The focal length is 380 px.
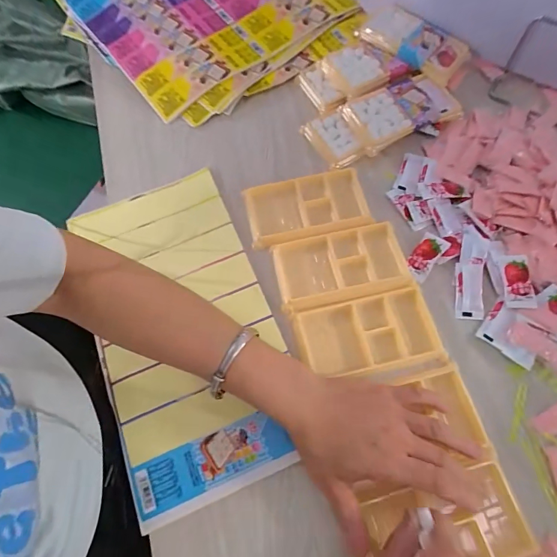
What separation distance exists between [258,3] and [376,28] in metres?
0.200

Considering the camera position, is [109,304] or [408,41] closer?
[109,304]

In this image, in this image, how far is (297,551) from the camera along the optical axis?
0.311m

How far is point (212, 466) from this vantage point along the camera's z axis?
33.1 centimetres

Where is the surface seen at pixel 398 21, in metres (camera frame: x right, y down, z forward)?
(0.170, -0.362, 0.531)

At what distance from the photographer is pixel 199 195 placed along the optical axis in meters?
0.445

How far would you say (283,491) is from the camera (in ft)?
1.070

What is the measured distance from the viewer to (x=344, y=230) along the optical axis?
413mm

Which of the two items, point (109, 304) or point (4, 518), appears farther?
point (109, 304)

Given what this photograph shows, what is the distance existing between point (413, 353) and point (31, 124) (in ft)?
5.777

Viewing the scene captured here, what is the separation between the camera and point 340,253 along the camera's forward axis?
1.335 feet

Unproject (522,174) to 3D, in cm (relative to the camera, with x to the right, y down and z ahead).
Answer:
(27.9, -11.8, 43.1)

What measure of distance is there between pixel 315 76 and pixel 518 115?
10.59 inches

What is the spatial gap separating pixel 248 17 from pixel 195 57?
10.7 centimetres

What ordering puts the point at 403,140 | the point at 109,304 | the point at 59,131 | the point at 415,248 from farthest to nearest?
the point at 59,131 > the point at 403,140 > the point at 415,248 > the point at 109,304

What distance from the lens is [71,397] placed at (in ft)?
1.091

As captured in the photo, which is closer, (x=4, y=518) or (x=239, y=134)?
(x=4, y=518)

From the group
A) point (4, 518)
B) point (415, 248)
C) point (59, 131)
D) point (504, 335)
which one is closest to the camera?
point (4, 518)

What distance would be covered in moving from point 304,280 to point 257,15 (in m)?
0.416

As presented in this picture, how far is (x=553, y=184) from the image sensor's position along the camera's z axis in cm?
42.0

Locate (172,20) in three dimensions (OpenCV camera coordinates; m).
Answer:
(-0.154, -0.375, 0.547)

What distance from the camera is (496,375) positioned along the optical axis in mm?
361

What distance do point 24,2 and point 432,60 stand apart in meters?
1.669
